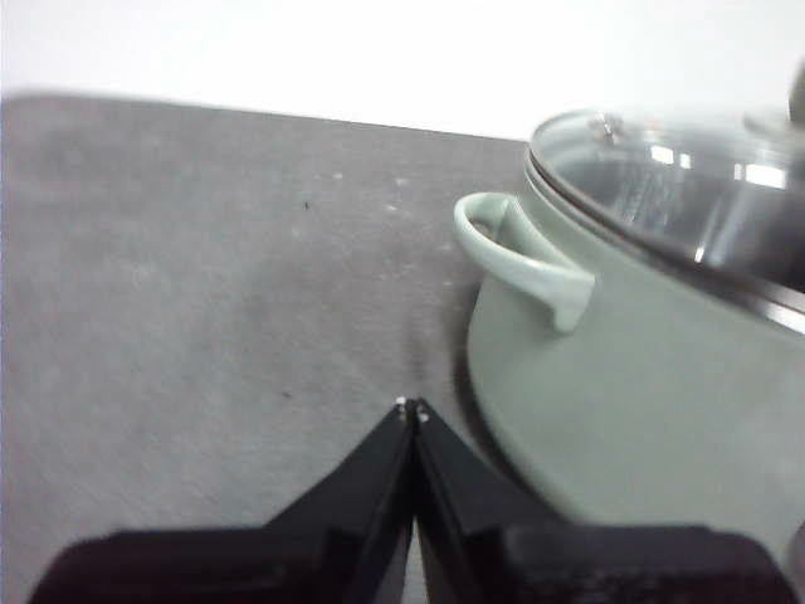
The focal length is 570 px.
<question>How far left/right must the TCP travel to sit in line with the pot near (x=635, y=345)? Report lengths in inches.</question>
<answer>Something like 3.0 inches right.</answer>
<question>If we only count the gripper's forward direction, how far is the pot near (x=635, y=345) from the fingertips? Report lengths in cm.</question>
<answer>6.4 centimetres in the pointing direction.</answer>
